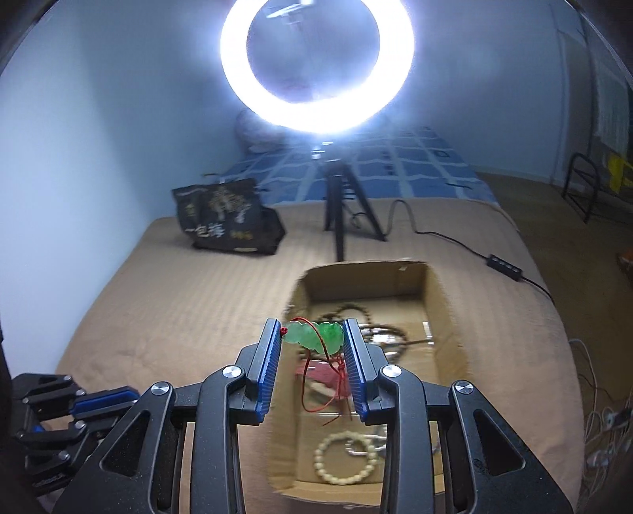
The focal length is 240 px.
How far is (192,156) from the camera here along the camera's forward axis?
791mm

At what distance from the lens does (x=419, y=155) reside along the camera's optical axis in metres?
0.78

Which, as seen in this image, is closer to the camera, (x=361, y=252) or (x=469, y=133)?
(x=361, y=252)

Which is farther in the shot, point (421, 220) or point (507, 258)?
point (421, 220)

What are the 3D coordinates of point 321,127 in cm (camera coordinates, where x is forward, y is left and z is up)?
(29.0, -1.4, 18.2)

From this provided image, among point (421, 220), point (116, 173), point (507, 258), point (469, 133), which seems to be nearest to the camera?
point (507, 258)

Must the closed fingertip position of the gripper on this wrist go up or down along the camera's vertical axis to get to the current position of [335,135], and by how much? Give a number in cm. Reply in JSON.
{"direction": "up", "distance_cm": 21.5}

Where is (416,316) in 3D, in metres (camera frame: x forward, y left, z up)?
(0.286, -0.134, -0.069)

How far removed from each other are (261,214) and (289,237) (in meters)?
0.10

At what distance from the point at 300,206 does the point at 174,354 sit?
417 millimetres

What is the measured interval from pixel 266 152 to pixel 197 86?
1.551 feet

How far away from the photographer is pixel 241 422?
0.07 meters

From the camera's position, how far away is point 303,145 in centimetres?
103.7

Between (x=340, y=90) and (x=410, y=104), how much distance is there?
132.0 cm

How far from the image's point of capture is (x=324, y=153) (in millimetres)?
324

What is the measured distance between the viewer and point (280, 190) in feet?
2.25

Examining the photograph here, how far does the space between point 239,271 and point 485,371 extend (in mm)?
415

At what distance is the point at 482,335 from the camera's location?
0.25 metres

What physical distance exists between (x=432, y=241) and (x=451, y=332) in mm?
227

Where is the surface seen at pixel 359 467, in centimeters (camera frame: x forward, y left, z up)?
(16.8, -4.6, -19.5)

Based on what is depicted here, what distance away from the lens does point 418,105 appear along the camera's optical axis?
115.6 cm

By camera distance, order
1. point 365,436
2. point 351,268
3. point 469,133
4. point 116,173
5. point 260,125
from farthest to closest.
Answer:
point 469,133
point 260,125
point 116,173
point 351,268
point 365,436

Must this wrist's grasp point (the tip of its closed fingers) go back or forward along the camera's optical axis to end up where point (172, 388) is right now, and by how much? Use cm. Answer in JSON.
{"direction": "back", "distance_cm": 6.5}

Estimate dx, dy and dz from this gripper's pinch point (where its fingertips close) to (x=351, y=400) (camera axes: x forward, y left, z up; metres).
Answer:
(0.098, -0.041, -0.110)

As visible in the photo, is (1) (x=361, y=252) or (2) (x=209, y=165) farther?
(2) (x=209, y=165)

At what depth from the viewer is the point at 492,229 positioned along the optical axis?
0.40 m

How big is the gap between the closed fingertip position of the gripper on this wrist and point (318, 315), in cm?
19.1
